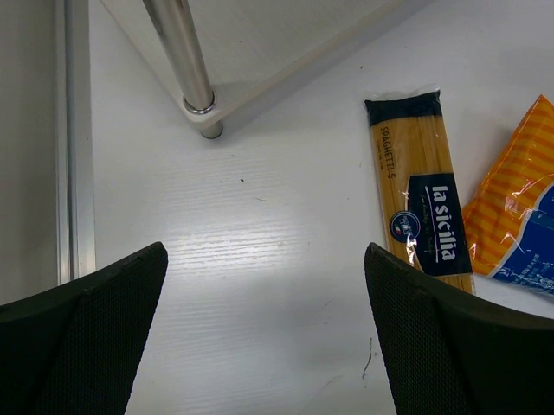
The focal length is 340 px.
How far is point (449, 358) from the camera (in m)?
0.073
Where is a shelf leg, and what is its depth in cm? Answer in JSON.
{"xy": [170, 15], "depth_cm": 19.3}
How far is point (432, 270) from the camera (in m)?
0.323
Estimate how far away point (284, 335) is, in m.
0.337
